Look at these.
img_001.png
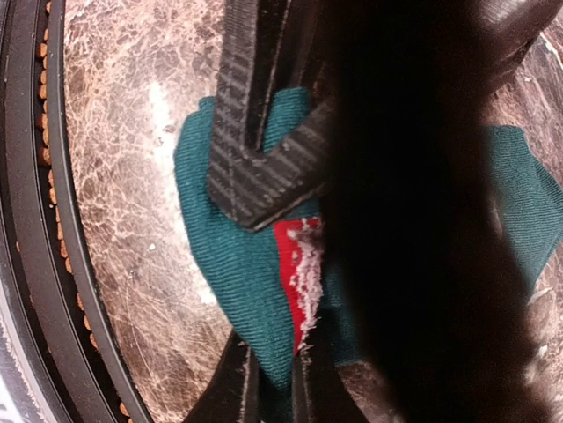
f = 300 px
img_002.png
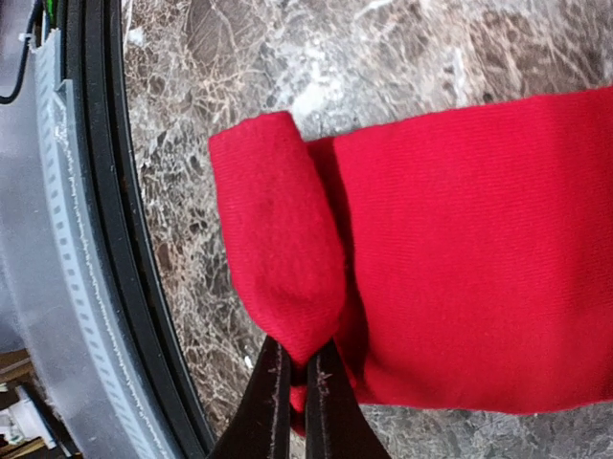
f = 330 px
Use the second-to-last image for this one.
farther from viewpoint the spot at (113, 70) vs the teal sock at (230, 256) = The spot at (113, 70)
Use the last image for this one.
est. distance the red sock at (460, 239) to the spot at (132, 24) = 154 mm
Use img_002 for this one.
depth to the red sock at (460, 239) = 62 mm
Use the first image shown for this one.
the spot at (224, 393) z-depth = 45 mm
